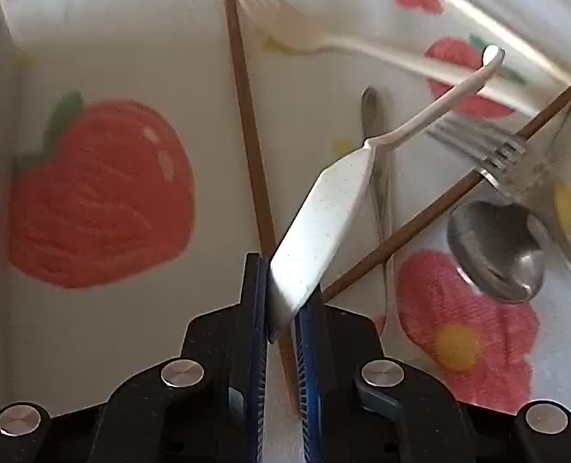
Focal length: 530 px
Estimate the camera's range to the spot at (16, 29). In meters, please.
Around 0.209 m.

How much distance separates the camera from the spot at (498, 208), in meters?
Around 0.184 m.

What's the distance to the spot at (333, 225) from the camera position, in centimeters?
Around 10.9 cm.

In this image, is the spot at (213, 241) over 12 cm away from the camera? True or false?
True.

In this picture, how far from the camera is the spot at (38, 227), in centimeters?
Around 17.2 cm.

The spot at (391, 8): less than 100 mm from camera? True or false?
False.

